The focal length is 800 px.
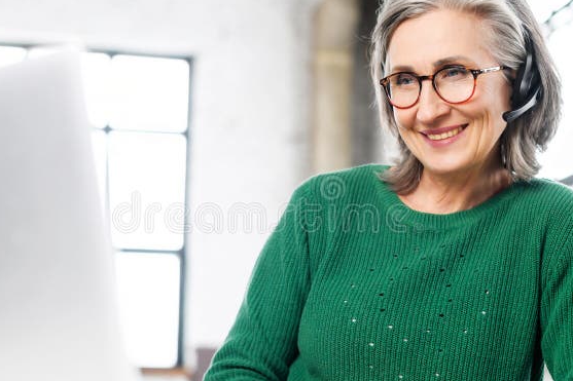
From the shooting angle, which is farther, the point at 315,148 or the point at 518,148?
the point at 315,148

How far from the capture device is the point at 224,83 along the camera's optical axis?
6.95 meters

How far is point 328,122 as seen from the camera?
6.80m

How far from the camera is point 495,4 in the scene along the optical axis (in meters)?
1.36

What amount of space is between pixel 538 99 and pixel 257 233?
18.1 feet

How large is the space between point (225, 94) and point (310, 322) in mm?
5722

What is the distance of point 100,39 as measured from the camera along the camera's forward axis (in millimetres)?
6813

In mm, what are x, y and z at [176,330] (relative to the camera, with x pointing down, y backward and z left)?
(1156, -6592, 909)

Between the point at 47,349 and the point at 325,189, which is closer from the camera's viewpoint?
the point at 47,349

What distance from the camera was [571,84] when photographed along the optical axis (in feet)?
14.5

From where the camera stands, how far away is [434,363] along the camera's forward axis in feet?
4.12

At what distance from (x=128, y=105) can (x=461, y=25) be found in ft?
18.6

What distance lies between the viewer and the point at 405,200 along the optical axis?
1.49 metres

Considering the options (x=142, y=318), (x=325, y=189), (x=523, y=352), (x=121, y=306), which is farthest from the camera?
(x=142, y=318)

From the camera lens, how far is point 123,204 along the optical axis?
646 centimetres

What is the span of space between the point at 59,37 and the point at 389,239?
19.4ft

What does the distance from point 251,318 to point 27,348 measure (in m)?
0.86

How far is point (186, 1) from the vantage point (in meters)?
6.98

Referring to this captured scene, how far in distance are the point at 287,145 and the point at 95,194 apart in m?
6.50

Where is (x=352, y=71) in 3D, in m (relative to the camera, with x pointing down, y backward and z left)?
(-1.05, -7.09, -0.58)

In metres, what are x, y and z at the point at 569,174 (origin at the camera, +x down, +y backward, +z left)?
(-0.09, -4.41, -1.54)

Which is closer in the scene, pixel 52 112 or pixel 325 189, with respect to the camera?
pixel 52 112

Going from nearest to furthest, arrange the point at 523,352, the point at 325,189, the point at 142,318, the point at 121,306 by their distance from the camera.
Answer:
the point at 121,306 → the point at 523,352 → the point at 325,189 → the point at 142,318
